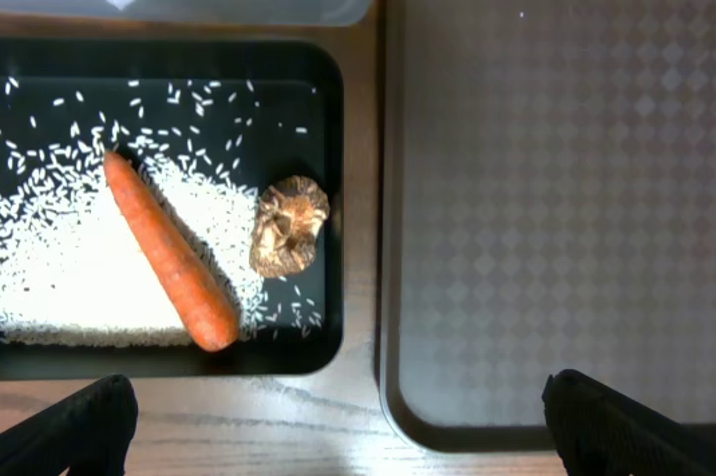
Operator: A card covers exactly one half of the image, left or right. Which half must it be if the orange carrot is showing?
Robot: Right.
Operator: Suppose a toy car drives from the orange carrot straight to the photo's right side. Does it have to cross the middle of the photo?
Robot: Yes.
